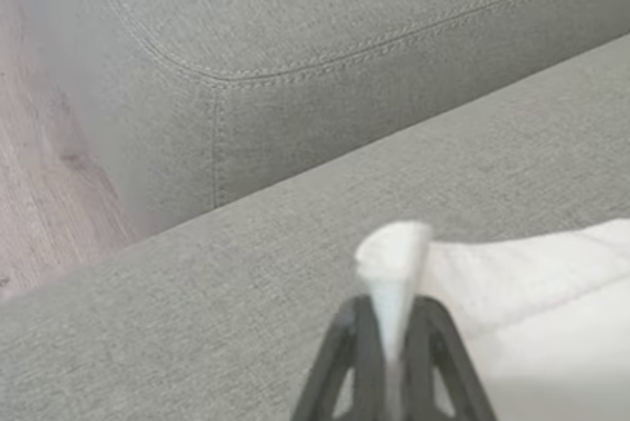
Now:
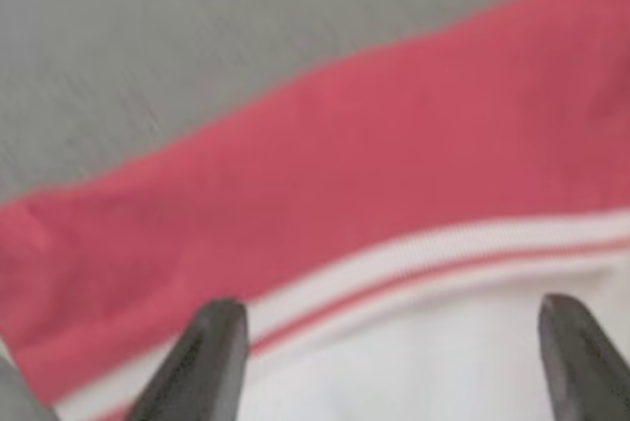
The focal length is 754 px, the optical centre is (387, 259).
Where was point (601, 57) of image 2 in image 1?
out of view
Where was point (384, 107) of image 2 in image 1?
out of view
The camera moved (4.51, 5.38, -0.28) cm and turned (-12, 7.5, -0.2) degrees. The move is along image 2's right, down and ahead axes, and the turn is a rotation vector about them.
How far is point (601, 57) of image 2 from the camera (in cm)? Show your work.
Same point in image 1: out of view, so can't triangulate
Depth ≈ 21.0 cm
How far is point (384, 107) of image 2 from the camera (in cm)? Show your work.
Same point in image 1: out of view, so can't triangulate
Depth ≈ 19.9 cm
